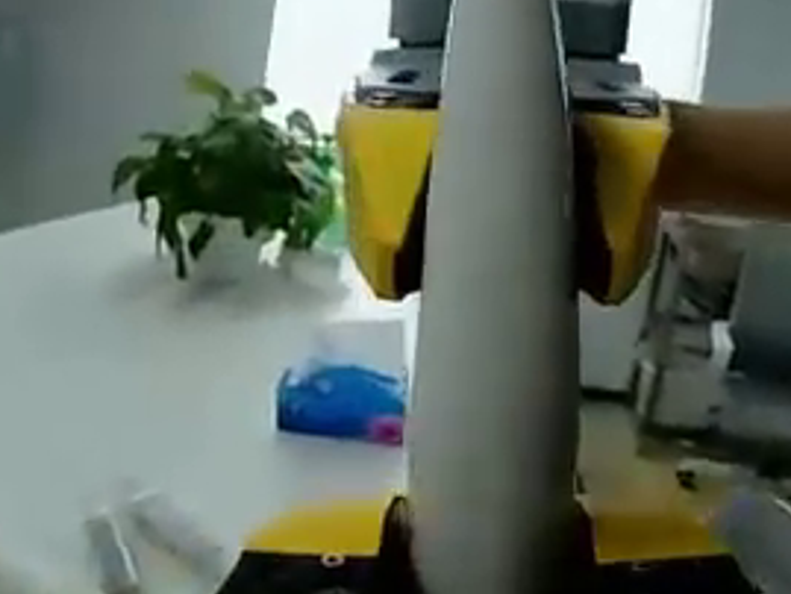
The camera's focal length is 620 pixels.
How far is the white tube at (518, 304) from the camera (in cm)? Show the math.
True size ≈ 2.3 cm
Opposite edges: (421, 304), (574, 304)
Size in the image = 574 - 421 = 153 px
Depth = focal length * true size / size in the image = 620 * 2.3 / 153 = 9.3 cm
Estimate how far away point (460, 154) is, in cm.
9.3
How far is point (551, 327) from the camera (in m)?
0.090
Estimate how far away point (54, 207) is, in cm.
258.2
